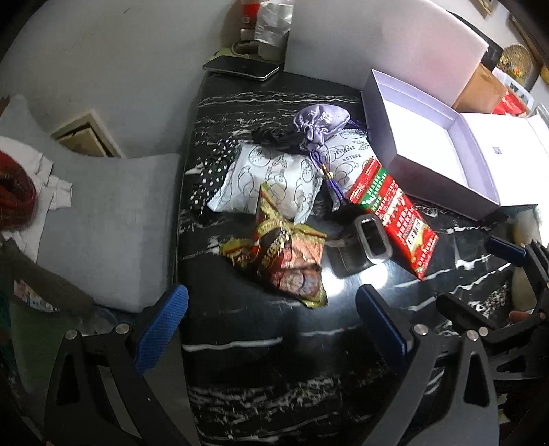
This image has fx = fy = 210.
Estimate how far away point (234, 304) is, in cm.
19.9
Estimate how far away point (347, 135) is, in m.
0.236
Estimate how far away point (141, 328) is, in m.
0.067
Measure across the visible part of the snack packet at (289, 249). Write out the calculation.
True size ≈ 6.1 cm
Endpoints: (268, 282), (306, 225)
Size in pixels = √((306 - 268)² + (282 - 225)²) = 69 px
